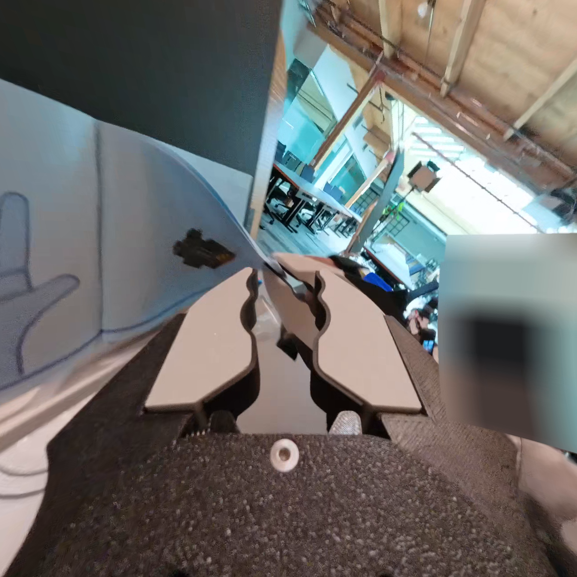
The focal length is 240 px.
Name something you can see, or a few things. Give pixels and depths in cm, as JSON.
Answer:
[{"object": "black build", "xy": [203, 253], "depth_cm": 15.9}, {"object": "instruction booklet", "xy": [140, 203], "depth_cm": 11.2}]

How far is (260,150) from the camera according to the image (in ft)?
0.709

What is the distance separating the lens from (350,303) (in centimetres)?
9.9

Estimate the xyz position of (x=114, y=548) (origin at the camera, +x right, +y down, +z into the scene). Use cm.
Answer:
(-2.7, 4.0, 3.8)

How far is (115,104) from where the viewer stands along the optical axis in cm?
9.5

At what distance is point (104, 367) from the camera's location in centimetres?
11.9

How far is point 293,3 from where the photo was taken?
13.870ft

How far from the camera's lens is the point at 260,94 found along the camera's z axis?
0.618ft

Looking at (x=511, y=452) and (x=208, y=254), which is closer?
(x=208, y=254)

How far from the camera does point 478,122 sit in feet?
13.200

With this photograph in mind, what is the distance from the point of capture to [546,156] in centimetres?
365.2

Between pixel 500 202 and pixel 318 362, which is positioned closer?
pixel 318 362

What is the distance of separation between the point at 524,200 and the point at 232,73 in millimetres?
6070

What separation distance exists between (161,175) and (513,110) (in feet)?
18.209

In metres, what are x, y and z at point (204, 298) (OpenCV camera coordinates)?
(-0.035, 0.004, 0.100)

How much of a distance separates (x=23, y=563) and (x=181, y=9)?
184 millimetres

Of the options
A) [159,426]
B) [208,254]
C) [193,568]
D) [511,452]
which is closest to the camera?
[193,568]

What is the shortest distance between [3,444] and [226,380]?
0.292ft
